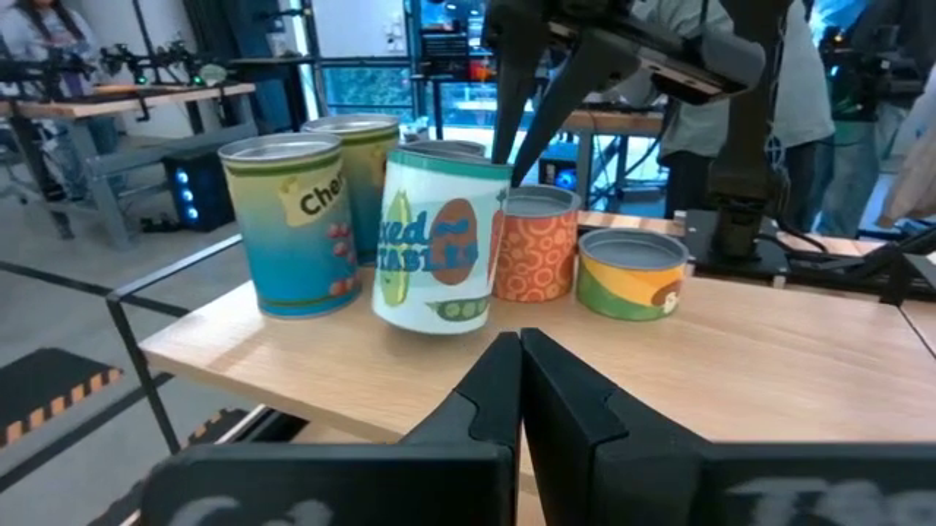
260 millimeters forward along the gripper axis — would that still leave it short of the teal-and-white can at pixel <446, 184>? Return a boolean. false
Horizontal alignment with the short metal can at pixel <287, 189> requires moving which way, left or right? left
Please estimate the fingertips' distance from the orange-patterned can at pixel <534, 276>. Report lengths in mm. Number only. 183
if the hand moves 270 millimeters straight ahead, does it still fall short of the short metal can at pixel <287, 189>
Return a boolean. false
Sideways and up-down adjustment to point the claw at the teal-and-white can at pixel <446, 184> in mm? 22 left and 17 up
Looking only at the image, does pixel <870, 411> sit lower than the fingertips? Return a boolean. true
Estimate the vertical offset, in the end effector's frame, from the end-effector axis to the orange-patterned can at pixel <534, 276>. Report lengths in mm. 49 down
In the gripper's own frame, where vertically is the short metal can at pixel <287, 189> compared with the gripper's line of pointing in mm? 8 up
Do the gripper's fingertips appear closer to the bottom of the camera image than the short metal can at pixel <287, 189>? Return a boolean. true
